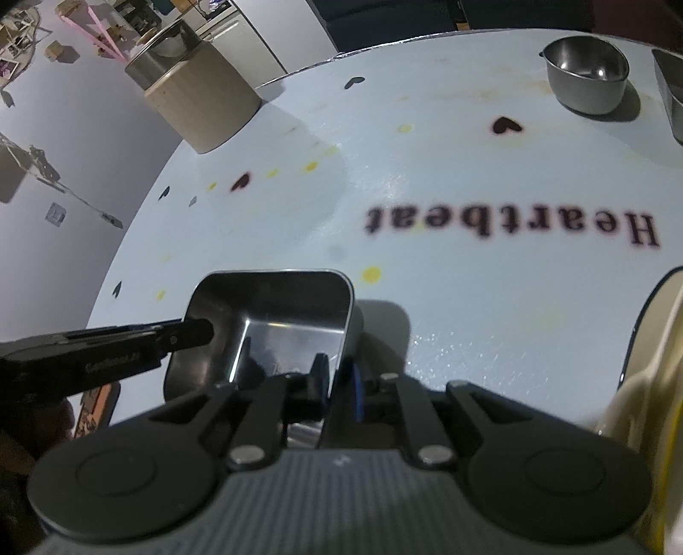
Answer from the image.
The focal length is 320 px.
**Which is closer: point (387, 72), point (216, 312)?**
point (216, 312)

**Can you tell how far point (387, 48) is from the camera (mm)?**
375

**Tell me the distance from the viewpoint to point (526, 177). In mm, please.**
199

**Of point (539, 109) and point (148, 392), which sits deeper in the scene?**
point (148, 392)

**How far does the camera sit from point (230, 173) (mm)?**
379

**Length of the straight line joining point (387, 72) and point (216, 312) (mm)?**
359

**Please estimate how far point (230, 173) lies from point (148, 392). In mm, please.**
287

